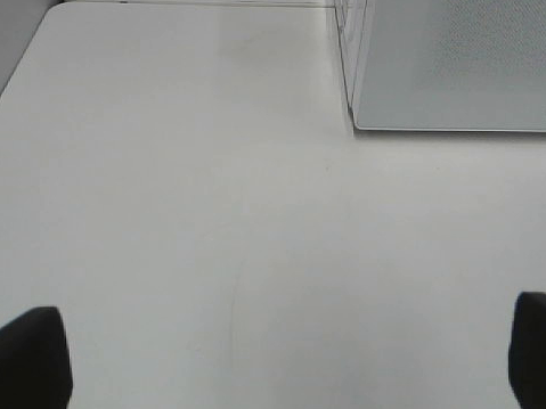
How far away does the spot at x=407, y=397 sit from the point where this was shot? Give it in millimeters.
361 mm.
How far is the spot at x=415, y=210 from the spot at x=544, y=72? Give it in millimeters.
160 mm.
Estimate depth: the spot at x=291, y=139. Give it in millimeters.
523 mm.
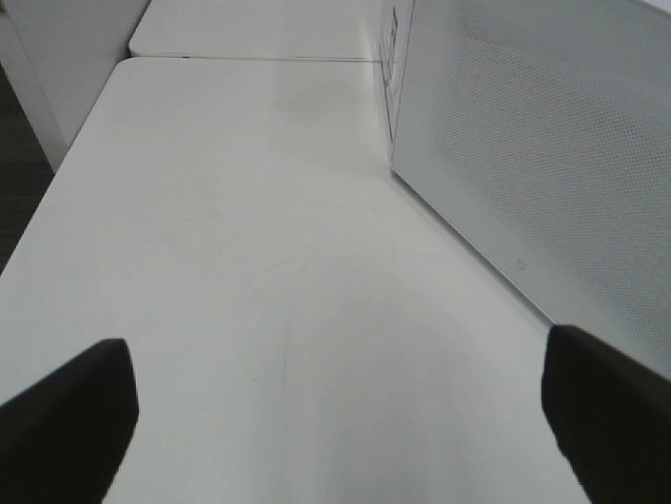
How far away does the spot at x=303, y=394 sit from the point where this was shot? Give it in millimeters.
380 mm.
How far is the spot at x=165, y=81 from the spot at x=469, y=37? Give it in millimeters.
413 mm.
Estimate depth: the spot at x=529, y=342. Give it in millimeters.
414 mm.
